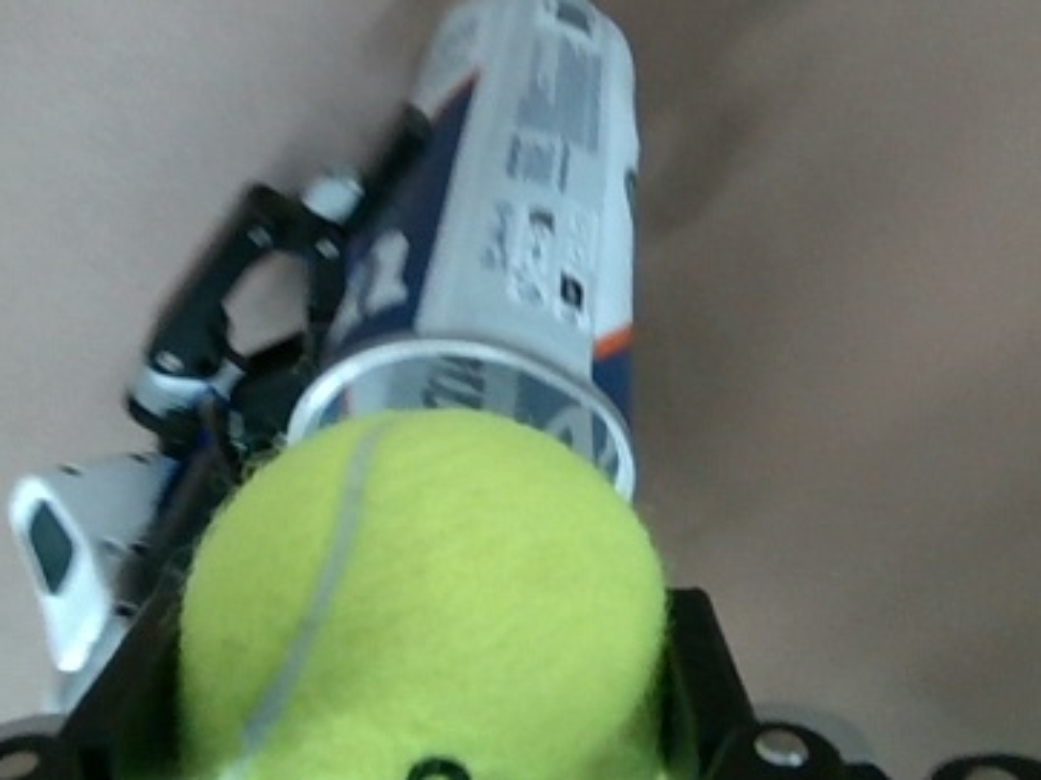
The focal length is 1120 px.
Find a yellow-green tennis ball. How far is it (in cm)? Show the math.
Position in the image: (427, 597)
Edges: (182, 663), (657, 663)
Apparent size = 657 - 182 = 475 px
Physical size ≈ 5.8 cm
Depth = focal length · physical size / apparent size = 1120 · 5.8 / 475 = 13.7 cm
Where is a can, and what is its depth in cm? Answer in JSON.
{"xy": [490, 274], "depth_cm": 23.1}
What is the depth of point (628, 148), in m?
0.316
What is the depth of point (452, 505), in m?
0.136
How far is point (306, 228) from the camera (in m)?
0.304
